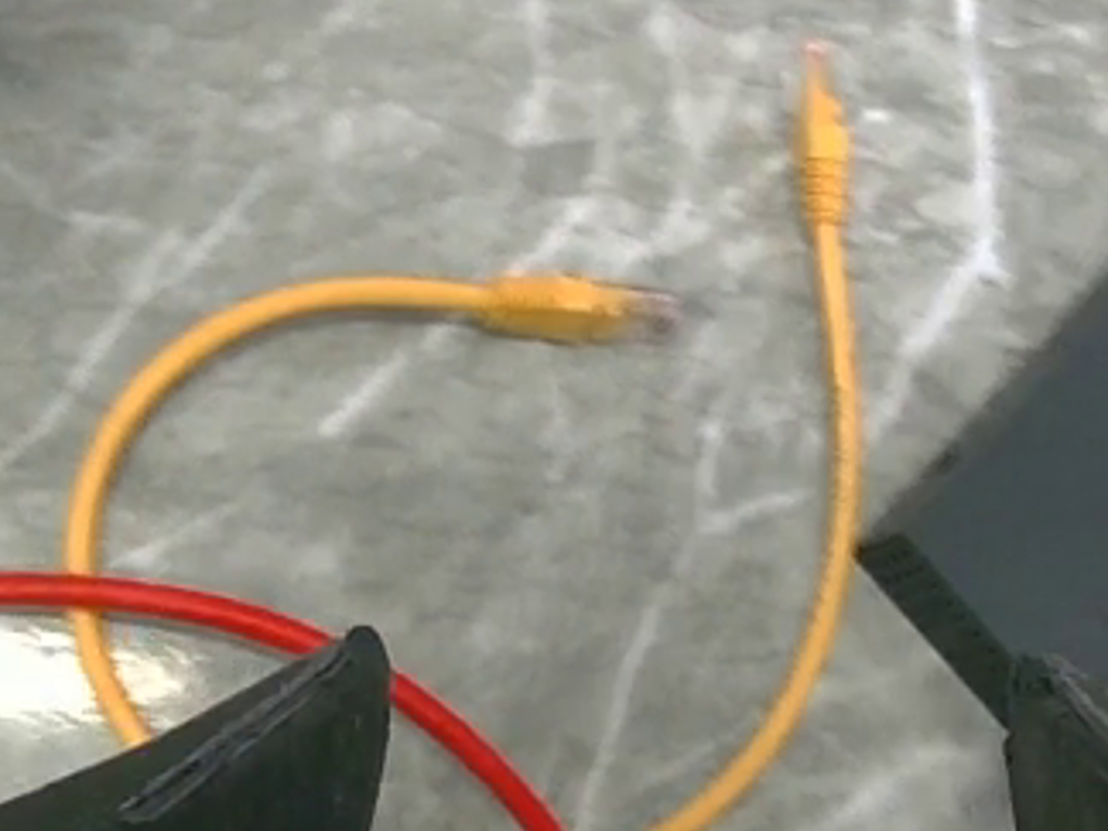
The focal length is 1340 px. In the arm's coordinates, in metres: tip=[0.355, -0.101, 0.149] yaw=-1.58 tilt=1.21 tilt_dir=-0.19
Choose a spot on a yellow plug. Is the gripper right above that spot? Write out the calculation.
Yellow plug: pixel (825, 135)
Where the gripper would land: (434, 780)
Gap right in the picture: about 0.075 m
Gap up in the picture: about 0.151 m
Picture right, in the arm's axes = (cos(yaw), sin(yaw)) = (cos(-1.58), sin(-1.58)) = (-0.009, -1.000)
Picture up, in the arm's axes = (-sin(yaw), cos(yaw)) = (1.000, -0.009)
Move = gap right * picture right + gap up * picture up = 0.075 * (-0.009, -1.000) + 0.151 * (1.000, -0.009) = (0.150, -0.076) m
Target = tip + move = (0.355, -0.101) + (0.150, -0.076) = (0.505, -0.177) m
Distance to move = sqrt(0.150^2 + (-0.076)^2) = 0.168 m
Lined up (within 0.02 m)? 0.168 >= 0.02, so no
